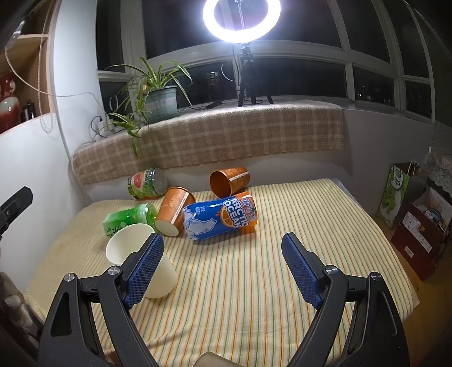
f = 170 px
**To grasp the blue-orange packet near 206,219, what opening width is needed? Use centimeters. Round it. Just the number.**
5

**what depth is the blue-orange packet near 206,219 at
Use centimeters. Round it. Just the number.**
27

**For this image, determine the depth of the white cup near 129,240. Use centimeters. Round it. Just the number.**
21

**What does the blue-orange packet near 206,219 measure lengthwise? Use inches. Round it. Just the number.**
5

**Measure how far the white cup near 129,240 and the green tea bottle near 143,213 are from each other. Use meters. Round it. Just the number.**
0.09

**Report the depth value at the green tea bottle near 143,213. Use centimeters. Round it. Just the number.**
29

